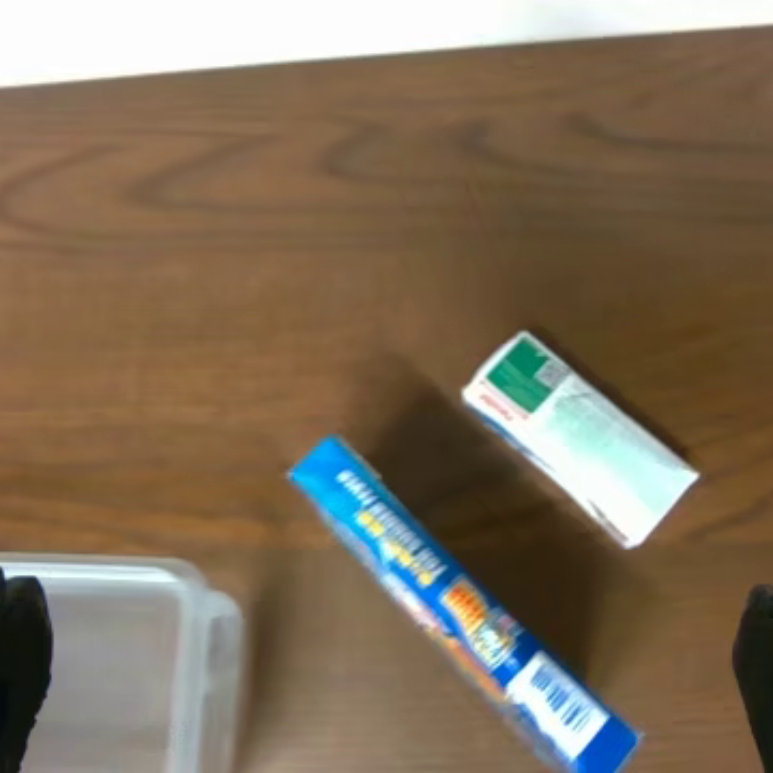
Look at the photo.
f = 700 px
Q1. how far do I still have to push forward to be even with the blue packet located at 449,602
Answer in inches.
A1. 5.5 inches

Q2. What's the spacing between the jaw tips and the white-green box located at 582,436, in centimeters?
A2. 28.5 centimeters

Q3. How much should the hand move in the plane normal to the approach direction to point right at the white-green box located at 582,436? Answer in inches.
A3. 3.9 inches right, 4.1 inches down

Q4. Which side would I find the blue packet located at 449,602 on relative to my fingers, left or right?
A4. right

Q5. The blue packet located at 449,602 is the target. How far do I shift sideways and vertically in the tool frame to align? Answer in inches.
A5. 0.9 inches right, 4.7 inches down

